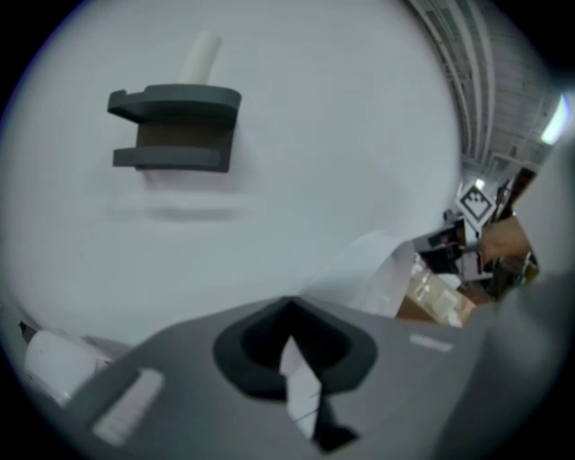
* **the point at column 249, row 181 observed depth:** 23.9 centimeters
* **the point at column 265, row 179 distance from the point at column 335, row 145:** 18.4 centimeters
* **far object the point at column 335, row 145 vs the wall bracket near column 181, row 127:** The point at column 335, row 145
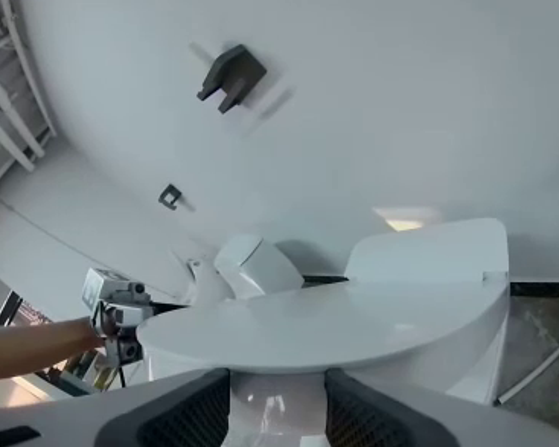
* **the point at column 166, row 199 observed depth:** 151.1 centimeters
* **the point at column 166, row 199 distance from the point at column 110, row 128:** 60.0 centimeters
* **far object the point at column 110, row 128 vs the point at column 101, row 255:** The point at column 101, row 255
